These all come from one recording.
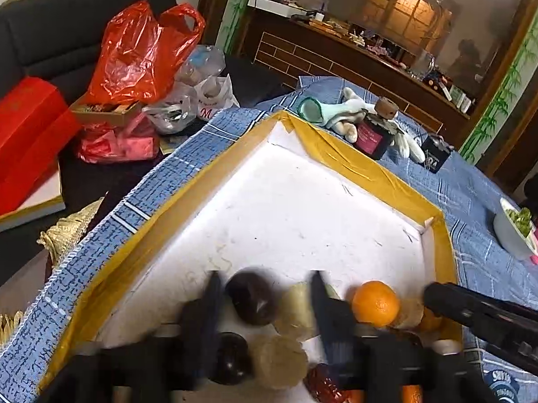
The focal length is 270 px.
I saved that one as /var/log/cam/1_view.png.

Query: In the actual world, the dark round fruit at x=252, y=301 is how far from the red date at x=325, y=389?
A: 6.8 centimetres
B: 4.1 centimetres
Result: A
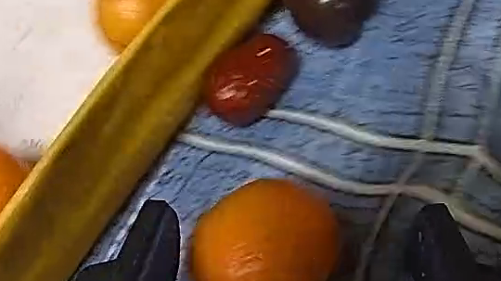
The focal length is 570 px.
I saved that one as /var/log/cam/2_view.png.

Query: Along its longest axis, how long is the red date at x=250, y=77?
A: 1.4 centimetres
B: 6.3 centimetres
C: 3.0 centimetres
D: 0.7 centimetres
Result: C
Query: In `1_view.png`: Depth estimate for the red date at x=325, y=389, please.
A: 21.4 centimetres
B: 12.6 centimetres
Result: B
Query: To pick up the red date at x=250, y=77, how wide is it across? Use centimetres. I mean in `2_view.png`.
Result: 2.1 centimetres.
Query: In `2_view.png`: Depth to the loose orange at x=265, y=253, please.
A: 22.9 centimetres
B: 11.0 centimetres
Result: B
